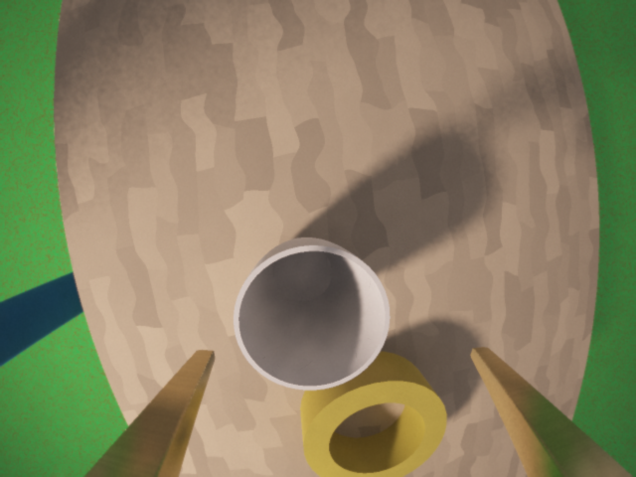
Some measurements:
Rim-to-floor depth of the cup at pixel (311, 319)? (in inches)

Roughly 4 inches

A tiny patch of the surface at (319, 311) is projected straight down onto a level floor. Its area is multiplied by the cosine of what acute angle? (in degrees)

Roughly 79 degrees

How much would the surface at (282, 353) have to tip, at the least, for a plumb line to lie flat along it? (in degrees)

Roughly 4 degrees

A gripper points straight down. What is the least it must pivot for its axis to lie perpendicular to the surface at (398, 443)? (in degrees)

Roughly 90 degrees

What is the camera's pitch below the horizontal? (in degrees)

Roughly 81 degrees

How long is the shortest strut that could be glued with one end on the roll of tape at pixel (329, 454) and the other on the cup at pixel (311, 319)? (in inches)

Roughly 2 inches

